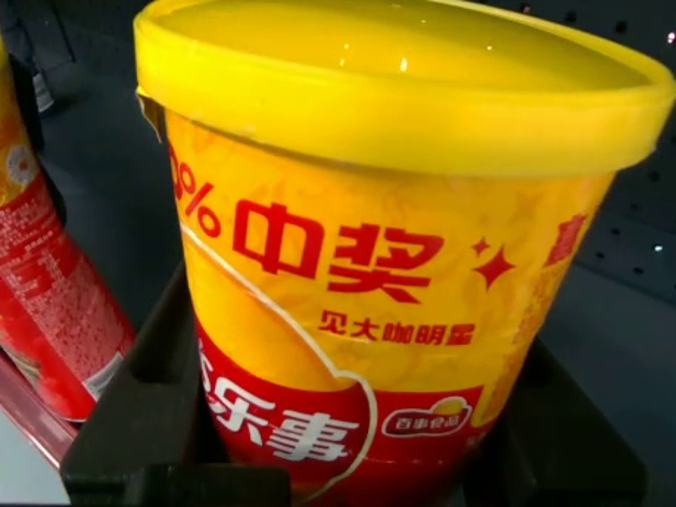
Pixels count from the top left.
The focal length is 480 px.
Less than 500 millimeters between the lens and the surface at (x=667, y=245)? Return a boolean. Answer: true
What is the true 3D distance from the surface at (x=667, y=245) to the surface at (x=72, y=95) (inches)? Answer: 22.3 inches
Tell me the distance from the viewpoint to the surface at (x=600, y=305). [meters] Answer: 0.343 meters
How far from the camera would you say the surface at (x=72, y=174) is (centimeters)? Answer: 42.2 centimeters
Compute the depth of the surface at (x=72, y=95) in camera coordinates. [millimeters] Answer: 518 millimeters
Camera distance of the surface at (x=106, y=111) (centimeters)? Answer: 49.8 centimeters
